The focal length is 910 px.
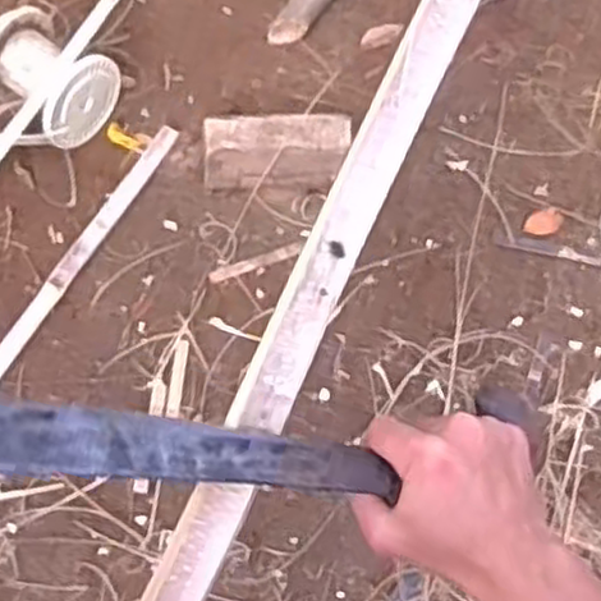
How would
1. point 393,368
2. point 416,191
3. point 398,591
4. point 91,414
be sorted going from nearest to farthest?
1. point 91,414
2. point 398,591
3. point 393,368
4. point 416,191

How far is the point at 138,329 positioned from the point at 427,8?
1.24m

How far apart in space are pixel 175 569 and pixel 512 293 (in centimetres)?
139.7

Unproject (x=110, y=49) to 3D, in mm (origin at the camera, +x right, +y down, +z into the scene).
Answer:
(-402, -529, 1958)

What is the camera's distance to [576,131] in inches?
75.14

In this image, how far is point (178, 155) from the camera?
1.85 metres

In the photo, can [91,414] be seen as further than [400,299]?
No

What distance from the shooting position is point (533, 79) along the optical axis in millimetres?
1943

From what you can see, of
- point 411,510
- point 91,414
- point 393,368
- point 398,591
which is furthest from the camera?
point 393,368

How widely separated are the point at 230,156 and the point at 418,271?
0.42m

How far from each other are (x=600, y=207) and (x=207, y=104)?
0.83m

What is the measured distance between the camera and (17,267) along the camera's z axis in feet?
5.71

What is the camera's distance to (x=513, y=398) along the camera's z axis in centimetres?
57.8

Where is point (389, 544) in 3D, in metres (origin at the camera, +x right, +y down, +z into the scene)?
(0.049, 0.133, 0.490)

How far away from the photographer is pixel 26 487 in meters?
1.55

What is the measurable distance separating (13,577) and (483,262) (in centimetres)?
103.6

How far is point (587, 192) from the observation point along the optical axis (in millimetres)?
1862

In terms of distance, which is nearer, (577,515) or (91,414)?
(91,414)

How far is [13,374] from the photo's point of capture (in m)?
1.64

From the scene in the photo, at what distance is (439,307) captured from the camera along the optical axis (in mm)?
1729

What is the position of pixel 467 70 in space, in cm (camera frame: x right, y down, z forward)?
(34.7, -47.6, 193.4)

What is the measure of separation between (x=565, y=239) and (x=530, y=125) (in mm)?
259

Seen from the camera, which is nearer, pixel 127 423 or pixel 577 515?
pixel 127 423
